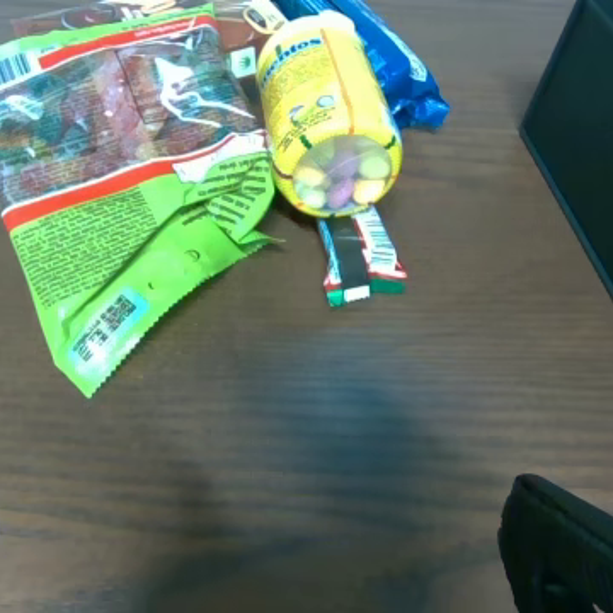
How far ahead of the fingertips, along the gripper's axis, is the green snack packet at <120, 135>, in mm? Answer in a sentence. The green snack packet at <120, 135> is 195 mm ahead.
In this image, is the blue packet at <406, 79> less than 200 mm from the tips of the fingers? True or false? False
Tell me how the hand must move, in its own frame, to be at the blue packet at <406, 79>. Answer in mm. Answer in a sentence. Using the gripper's own axes, the move from the fingertips to the blue packet at <406, 79> is 91 mm to the right, 51 mm up and 260 mm forward.
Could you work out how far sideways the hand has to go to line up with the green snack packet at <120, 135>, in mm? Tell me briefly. Looks like 57 mm to the left.
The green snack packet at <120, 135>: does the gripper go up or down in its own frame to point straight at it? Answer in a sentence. To aim directly at the green snack packet at <120, 135>, the end effector must shift, in its own frame, up.
